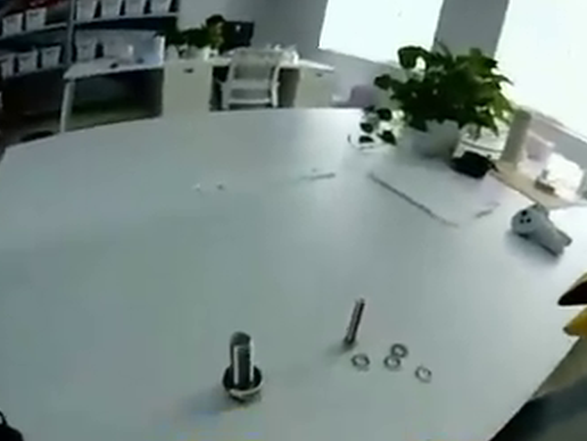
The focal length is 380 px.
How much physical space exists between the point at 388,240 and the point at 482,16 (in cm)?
280.6

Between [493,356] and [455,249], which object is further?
[455,249]

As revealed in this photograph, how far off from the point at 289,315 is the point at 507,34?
2.933m

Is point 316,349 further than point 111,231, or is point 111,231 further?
point 111,231

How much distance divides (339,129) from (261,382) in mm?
1003

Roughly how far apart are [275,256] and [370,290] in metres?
0.139

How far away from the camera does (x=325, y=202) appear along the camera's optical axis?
0.695 meters

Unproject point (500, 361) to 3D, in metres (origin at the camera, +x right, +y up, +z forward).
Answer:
(0.245, -0.163, 0.377)

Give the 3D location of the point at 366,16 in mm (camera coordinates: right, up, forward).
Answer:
(731, 2316, 3748)

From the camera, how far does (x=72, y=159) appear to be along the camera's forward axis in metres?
0.793

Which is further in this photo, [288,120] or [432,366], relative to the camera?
[288,120]

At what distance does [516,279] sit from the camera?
54.2 cm

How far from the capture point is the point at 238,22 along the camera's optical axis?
3804mm

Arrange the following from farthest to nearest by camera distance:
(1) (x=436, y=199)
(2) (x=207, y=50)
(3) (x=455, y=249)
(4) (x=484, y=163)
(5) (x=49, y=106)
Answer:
1. (5) (x=49, y=106)
2. (2) (x=207, y=50)
3. (4) (x=484, y=163)
4. (1) (x=436, y=199)
5. (3) (x=455, y=249)

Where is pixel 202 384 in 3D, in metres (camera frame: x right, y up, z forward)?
(-0.089, -0.150, 0.323)

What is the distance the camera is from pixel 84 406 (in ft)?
0.916

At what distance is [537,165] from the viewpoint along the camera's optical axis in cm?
134.2

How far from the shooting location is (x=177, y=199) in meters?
0.649

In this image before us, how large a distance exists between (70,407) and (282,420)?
8.03 inches

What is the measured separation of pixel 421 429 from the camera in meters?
0.295

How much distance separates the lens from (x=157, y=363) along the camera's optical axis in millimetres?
338

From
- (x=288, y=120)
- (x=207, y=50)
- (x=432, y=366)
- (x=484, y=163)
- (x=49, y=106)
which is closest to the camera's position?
(x=432, y=366)

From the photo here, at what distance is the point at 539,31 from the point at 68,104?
3755 millimetres
